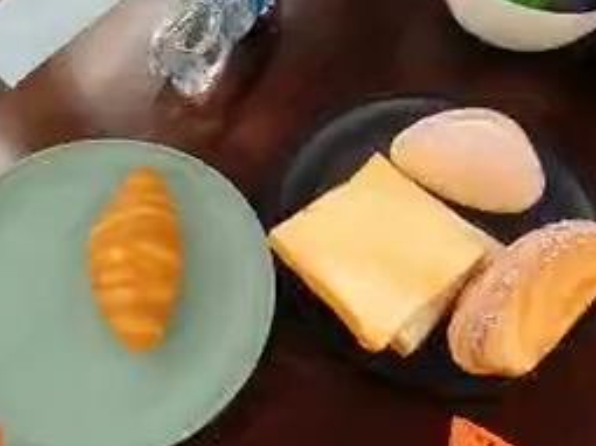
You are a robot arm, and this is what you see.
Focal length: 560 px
Operator: Which would be less likely to stick out past the edges of a small coaster if placed on it, the croissant or the green plate at pixel (19,353)?
(A) the green plate
(B) the croissant
Robot: (B) the croissant
Operator: Comparing the croissant with the green plate at pixel (19,353), is it an error to call the croissant the larger one?
(A) no
(B) yes
Robot: (B) yes
Operator: Say the croissant is blown rightward. Does it drift toward the middle or the edge of the image?
(A) the middle
(B) the edge
Robot: (A) the middle
Operator: Going by the picture, should the croissant be shifted left or right to make it more off-centre?
(A) left
(B) right
Robot: (A) left
